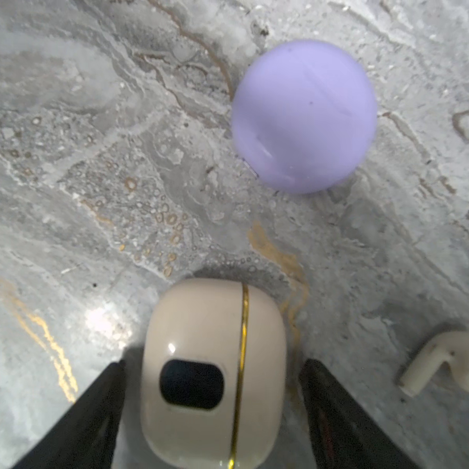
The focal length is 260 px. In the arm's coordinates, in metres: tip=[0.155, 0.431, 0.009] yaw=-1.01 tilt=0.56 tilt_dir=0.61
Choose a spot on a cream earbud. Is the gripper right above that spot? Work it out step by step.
Cream earbud: pixel (460, 349)
Spot straight below the gripper: (210, 377)
Offset right in the image ≈ 0.086 m
Offset up in the image ≈ 0.011 m
Image right, in the arm's axes = (cos(yaw), sin(yaw)) = (cos(-1.01), sin(-1.01)) = (0.532, -0.847)
Image up, in the arm's axes = (-sin(yaw), cos(yaw)) = (0.847, 0.532)
Move = offset right × image right + offset up × image up = 0.086 × (0.532, -0.847) + 0.011 × (0.847, 0.532) = (0.055, -0.067) m
Goal = tip + move = (0.155, 0.431) + (0.055, -0.067) = (0.210, 0.364) m
Length of the move = √(0.055² + (-0.067)²) = 0.087 m
Lined up (within 0.02 m)? 0.087 ≥ 0.02, so no
